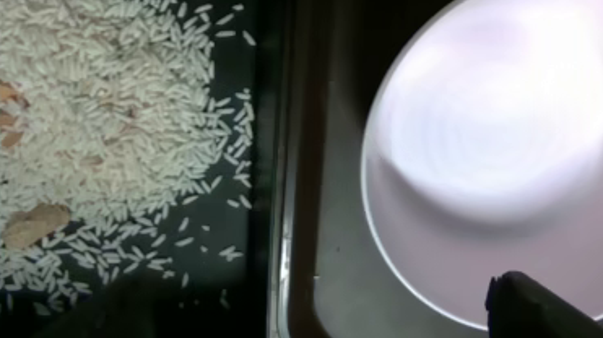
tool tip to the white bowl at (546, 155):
15.0 cm
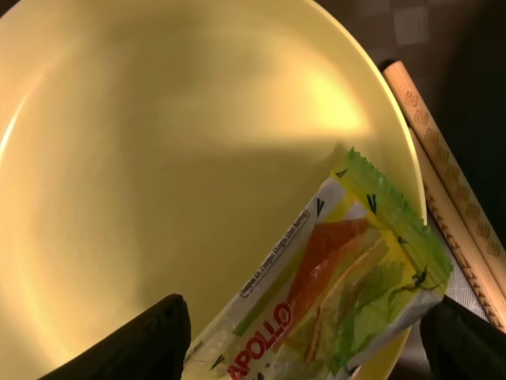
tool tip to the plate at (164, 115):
9.4 cm
